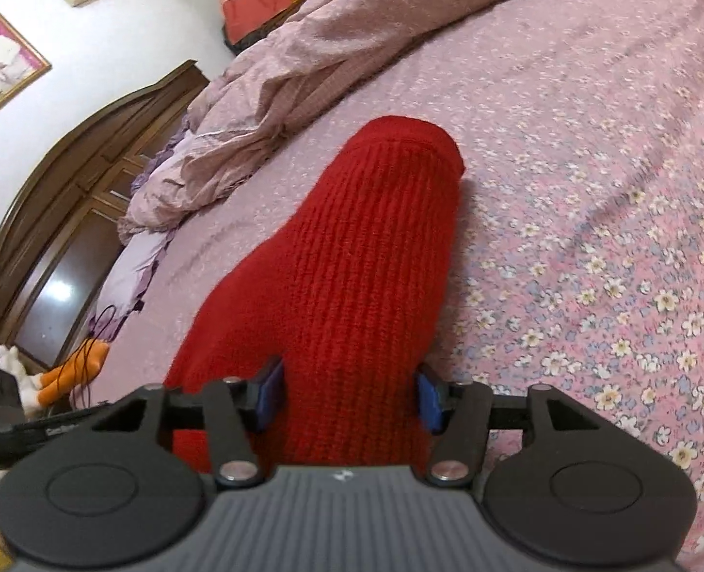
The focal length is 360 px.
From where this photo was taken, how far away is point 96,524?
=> About 1.4in.
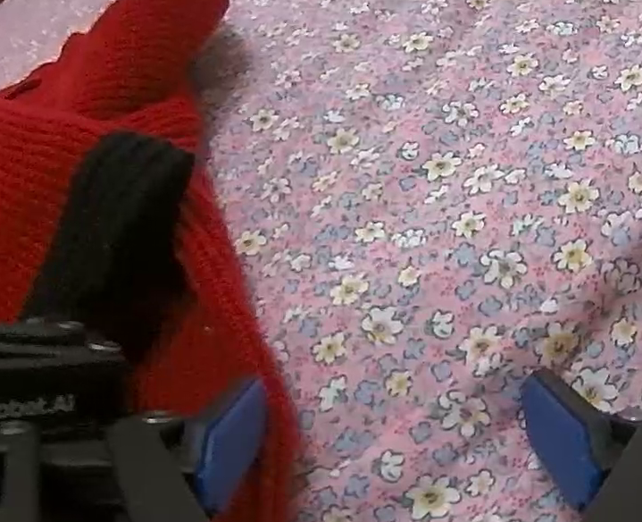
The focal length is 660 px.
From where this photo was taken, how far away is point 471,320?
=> About 6.7in.
